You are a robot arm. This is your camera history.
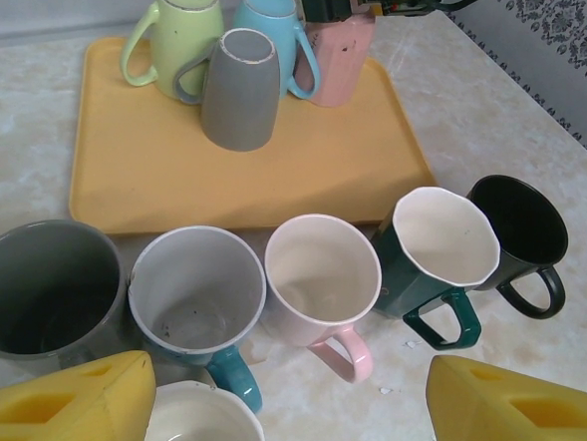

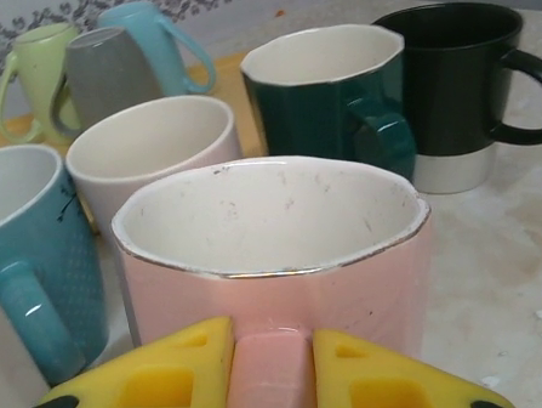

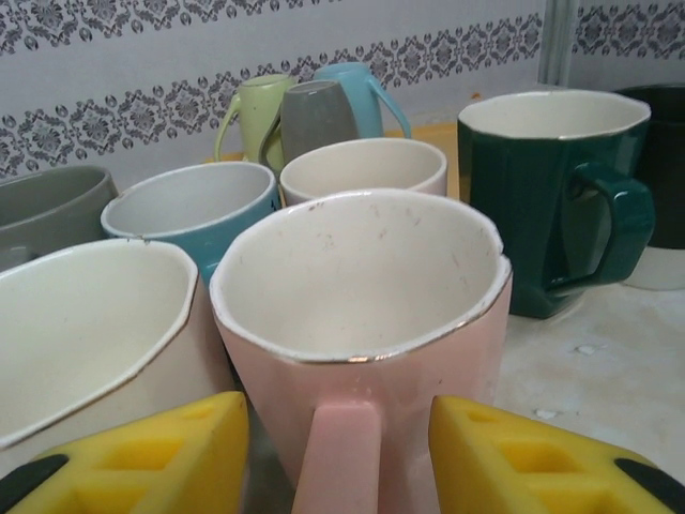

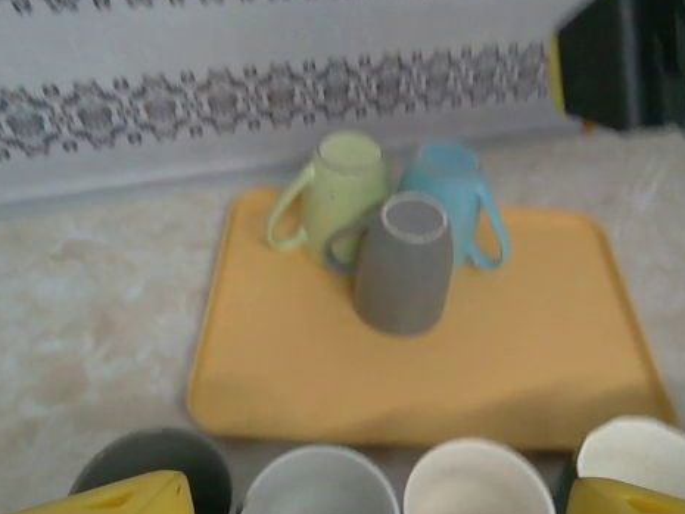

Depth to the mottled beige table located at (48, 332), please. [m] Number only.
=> 0.478
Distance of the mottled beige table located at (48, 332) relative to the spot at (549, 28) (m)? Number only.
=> 0.597
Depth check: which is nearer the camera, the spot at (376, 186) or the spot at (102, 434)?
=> spot at (102, 434)
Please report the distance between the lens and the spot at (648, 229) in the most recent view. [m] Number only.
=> 0.609
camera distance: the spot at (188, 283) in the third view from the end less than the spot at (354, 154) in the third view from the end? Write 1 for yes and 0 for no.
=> 1
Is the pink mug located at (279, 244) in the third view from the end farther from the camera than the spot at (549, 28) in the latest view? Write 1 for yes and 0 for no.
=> 0
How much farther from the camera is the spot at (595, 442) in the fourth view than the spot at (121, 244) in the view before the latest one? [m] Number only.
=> 0.170
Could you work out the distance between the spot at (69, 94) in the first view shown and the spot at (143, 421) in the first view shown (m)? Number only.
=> 0.434
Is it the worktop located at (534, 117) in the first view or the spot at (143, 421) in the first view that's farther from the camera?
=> worktop located at (534, 117) in the first view
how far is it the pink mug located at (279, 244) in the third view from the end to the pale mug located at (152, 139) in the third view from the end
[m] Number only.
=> 0.129
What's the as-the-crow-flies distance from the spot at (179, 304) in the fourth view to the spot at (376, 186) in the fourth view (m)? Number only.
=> 0.197
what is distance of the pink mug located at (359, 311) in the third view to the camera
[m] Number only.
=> 0.166
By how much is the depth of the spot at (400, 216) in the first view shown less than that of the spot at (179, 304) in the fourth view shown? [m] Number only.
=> 0.198
